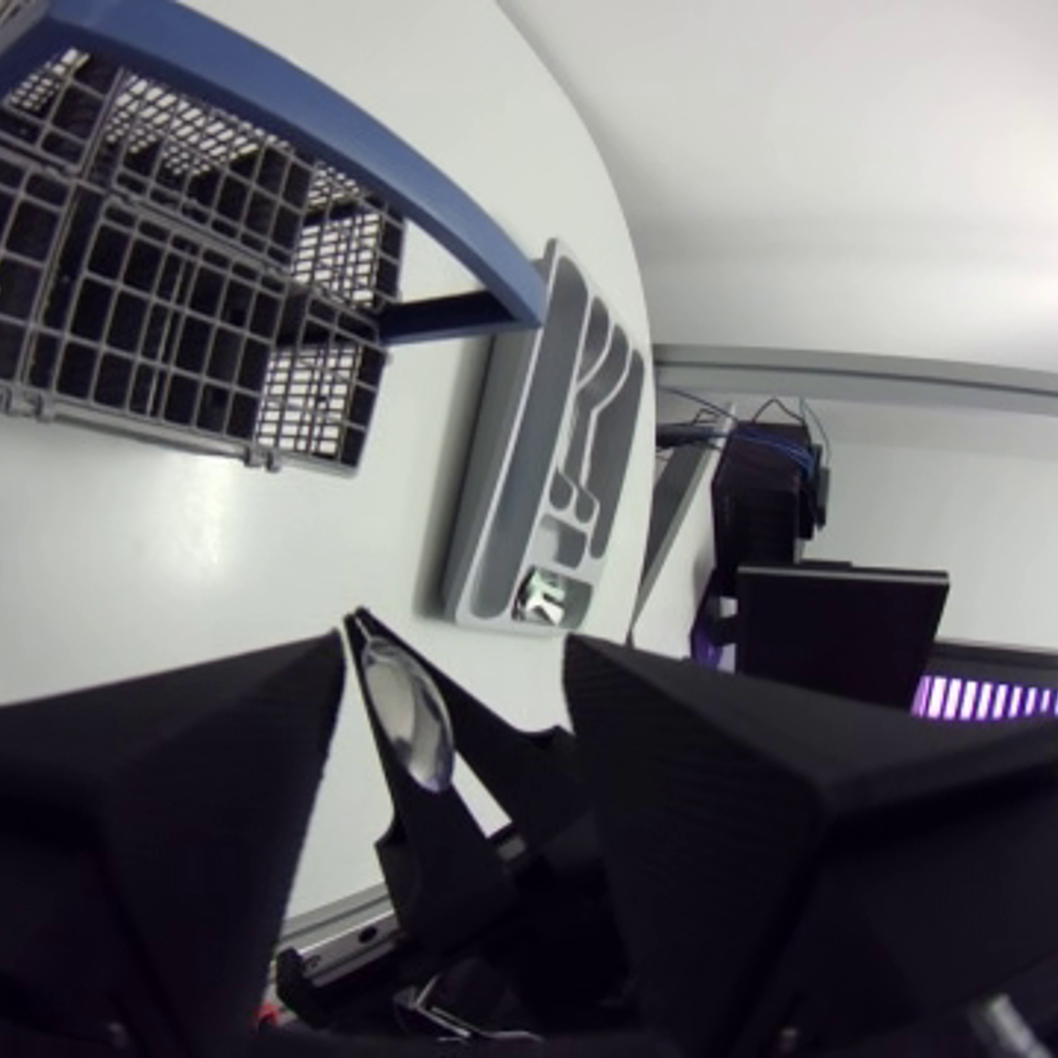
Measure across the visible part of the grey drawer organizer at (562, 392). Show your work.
True size ≈ 35.2 cm
Opposite edges: (506, 631), (590, 285)
Size in pixels = √((590 - 506)² + (631 - 285)²) = 356 px
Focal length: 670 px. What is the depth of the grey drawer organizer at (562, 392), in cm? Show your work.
Distance = focal length × true size / size in pixels = 670 × 35.2 / 356 = 66.2 cm
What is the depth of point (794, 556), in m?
1.36
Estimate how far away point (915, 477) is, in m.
1.85
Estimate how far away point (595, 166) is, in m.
0.78
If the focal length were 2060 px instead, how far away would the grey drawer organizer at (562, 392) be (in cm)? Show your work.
Distance = focal length × true size / size in pixels = 2060 × 35.2 / 356 = 203.7 cm
